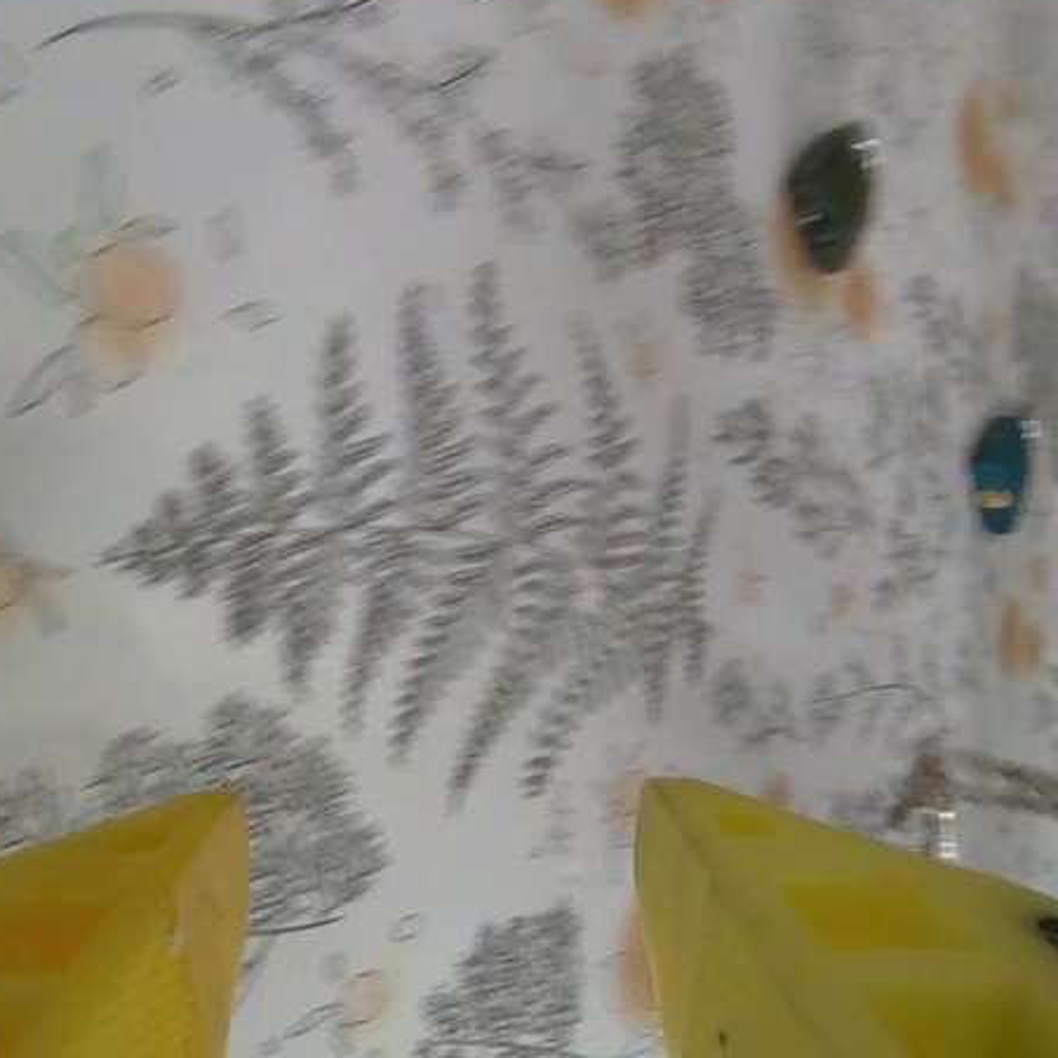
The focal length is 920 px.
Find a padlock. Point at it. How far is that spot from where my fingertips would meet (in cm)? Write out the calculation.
Where the fingertips would meet: pixel (444, 830), depth ≈ 9.4 cm
Padlock: pixel (1000, 471), depth ≈ 36.7 cm
Ahead = object depth − fingertip depth = 36.7 − 9.4 = 27.3 cm
Right of the fingertips ≈ 23.0 cm
Down from the fingertips ≈ -4.4 cm
Total distance = √(ahead² + right² + down²) = √(27.3² + 23.0² + (-4.4)²) = 36.0 cm
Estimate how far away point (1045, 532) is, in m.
0.458
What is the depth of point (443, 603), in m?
0.167
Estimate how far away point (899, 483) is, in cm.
32.2
